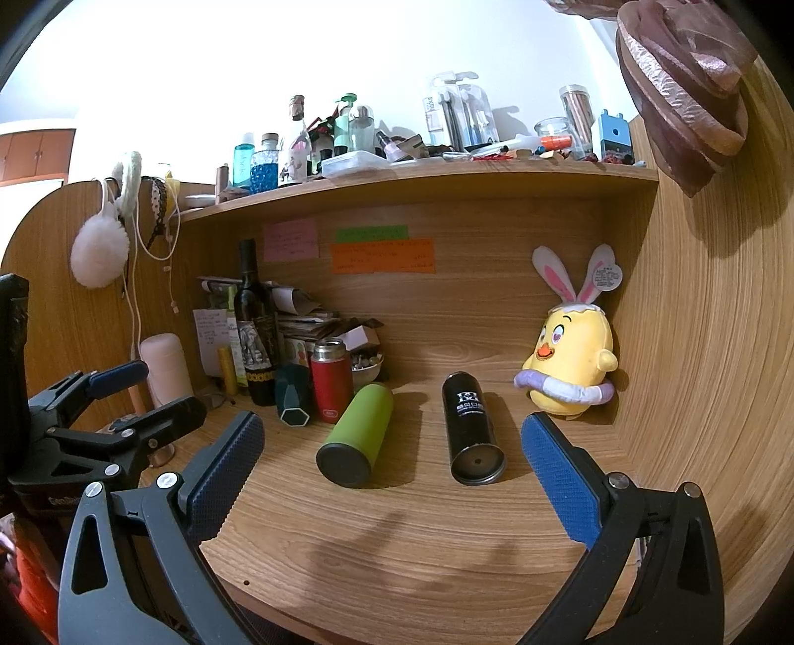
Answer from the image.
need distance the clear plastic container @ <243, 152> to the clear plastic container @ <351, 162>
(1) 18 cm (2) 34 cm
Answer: 2
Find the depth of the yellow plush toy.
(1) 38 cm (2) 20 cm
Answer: 1
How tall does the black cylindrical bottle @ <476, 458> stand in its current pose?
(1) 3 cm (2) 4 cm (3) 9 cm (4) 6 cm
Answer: 4
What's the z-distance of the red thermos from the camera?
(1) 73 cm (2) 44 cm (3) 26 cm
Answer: 2
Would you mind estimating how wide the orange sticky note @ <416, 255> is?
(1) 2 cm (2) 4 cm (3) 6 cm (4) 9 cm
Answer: 3
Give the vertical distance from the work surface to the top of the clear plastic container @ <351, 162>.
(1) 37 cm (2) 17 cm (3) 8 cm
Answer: 1
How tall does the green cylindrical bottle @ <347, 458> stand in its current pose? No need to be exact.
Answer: 6 cm
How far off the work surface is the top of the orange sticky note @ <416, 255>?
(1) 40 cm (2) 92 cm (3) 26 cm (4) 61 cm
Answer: 3
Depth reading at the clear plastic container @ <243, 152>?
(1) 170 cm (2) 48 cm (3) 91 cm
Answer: 2
